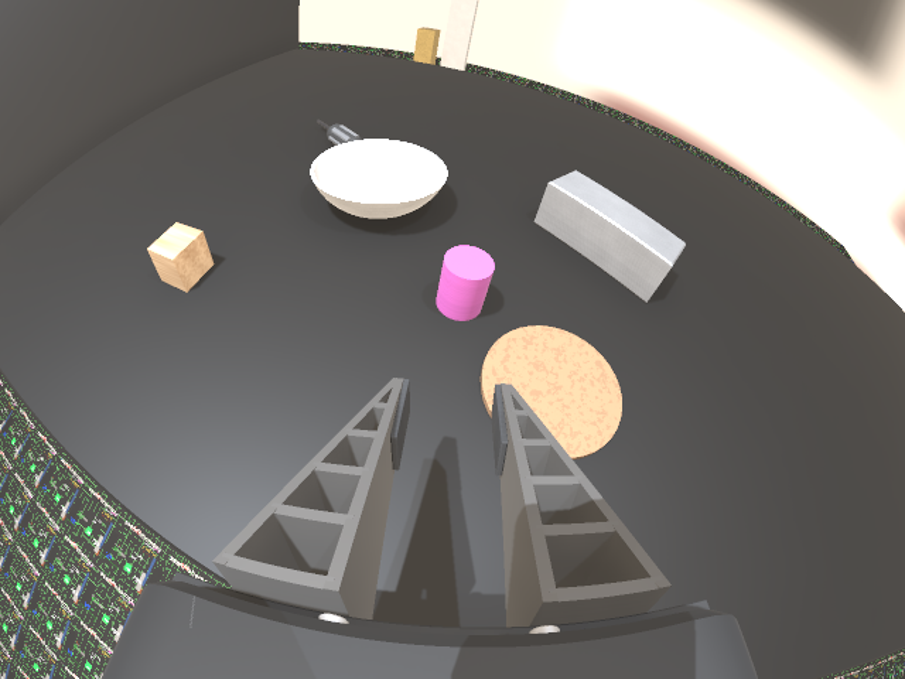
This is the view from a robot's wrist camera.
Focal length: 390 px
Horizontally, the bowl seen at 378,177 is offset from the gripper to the left.
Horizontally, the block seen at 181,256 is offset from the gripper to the left.
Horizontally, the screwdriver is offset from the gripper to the left.
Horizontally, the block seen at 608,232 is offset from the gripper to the right.
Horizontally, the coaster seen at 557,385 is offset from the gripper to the right.
